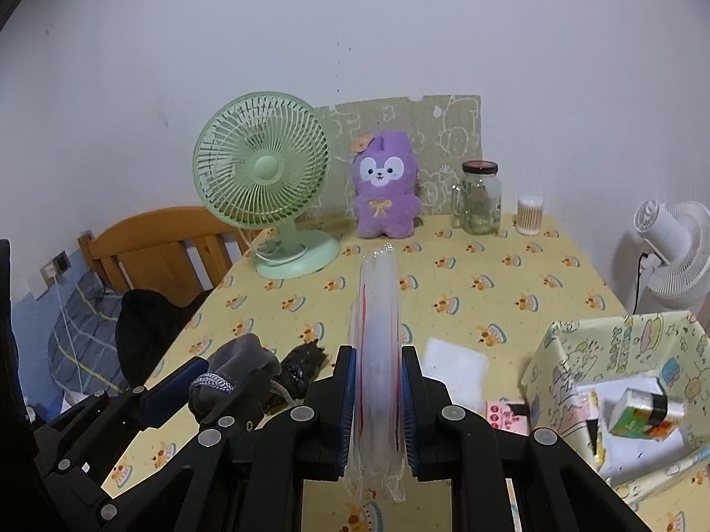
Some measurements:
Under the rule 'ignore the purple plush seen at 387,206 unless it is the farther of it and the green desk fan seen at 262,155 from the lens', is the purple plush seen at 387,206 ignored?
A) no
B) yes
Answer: A
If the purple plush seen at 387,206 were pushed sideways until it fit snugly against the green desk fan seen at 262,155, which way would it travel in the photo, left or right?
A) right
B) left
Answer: B
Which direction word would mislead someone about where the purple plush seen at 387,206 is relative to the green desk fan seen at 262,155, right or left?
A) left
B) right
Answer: A
